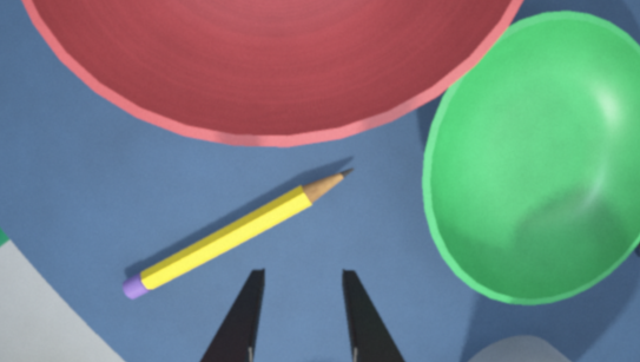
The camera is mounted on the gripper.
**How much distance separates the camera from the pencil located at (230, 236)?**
7.7 inches

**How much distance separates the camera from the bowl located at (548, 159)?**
7.8 inches

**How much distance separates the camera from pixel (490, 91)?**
7.3 inches

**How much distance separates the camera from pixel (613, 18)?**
7.3 inches

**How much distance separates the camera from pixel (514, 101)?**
7.5 inches

